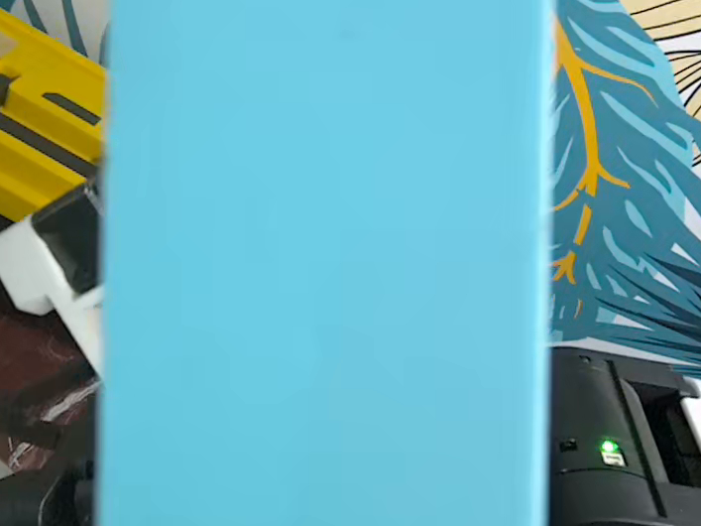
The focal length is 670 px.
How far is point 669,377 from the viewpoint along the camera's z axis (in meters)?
0.28

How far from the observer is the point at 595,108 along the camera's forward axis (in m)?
0.55

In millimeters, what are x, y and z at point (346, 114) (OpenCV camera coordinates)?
(0, -11, 51)

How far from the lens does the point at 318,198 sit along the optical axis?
52 millimetres

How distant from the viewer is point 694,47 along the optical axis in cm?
51.0

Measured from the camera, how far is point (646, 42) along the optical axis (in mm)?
515

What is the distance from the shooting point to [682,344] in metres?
0.67

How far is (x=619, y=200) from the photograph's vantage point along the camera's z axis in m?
0.59

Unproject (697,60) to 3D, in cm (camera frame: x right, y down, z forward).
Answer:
(26.0, -14.5, 51.5)

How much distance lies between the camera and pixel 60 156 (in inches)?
19.74

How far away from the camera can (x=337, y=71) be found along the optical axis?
0.166 ft
